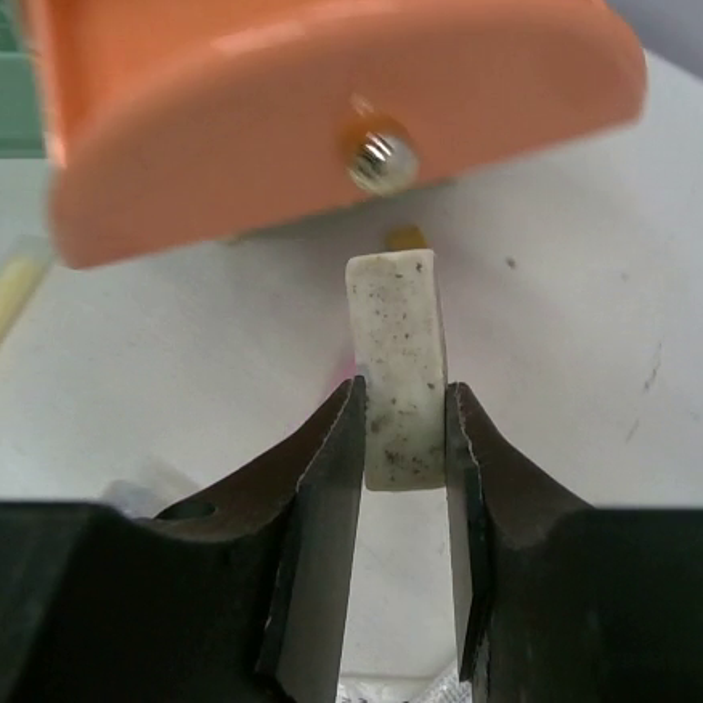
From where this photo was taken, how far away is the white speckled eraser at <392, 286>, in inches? Approx. 6.3 in
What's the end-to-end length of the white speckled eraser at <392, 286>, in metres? Approx. 0.061 m
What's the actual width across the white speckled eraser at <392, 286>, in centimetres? Approx. 2.1 cm
